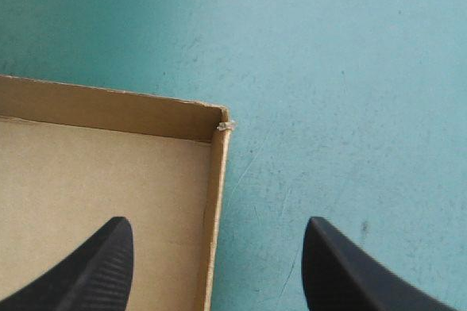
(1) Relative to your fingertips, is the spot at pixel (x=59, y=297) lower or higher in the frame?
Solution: lower
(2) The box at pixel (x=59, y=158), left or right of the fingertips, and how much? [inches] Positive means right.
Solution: -5.5
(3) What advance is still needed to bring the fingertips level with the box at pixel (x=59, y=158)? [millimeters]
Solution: 225
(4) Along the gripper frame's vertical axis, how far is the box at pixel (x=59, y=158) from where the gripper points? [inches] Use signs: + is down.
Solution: 2.6
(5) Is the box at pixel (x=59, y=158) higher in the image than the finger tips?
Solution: yes
